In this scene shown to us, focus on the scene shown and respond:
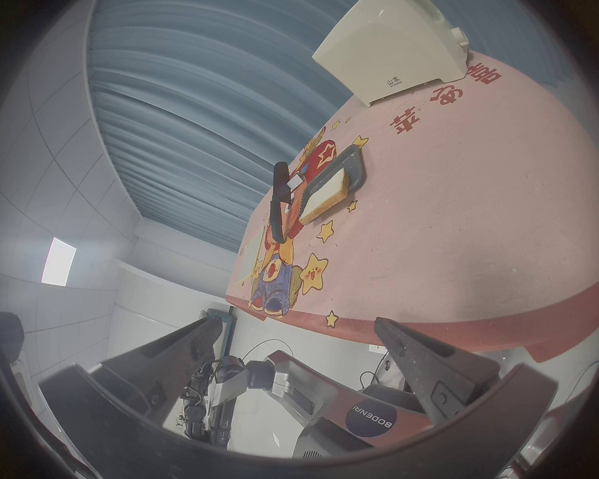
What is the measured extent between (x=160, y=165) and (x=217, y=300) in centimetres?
272.5

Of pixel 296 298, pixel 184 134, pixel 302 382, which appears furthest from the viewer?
pixel 184 134

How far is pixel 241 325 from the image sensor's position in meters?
2.791

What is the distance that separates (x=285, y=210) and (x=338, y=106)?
0.789 m

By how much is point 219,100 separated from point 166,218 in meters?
2.886

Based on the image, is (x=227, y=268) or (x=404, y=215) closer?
(x=404, y=215)

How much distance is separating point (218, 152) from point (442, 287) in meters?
1.540

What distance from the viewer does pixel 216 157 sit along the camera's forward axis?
48.17 inches

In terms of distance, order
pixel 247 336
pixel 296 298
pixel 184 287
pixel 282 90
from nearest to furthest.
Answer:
pixel 296 298 → pixel 282 90 → pixel 247 336 → pixel 184 287

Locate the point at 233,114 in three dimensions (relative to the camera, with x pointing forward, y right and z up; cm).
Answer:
(86.0, -43.9, 82.7)

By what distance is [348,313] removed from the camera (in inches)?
6.39

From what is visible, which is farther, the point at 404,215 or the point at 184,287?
the point at 184,287

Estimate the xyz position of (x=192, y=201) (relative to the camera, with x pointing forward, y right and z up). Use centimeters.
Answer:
(199.0, -150.1, 52.4)

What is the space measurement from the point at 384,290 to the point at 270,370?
0.426 metres

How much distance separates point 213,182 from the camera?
1.556 meters

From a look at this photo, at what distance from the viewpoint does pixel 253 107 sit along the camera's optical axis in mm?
859

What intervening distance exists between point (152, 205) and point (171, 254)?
125.1cm

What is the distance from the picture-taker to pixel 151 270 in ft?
8.872

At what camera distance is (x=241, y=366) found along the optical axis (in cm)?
34.3

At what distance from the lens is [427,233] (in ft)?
0.396

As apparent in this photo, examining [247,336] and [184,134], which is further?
[247,336]

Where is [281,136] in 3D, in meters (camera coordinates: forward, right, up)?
(1.013, -0.127, 0.719)

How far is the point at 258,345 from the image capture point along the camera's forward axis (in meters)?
1.942
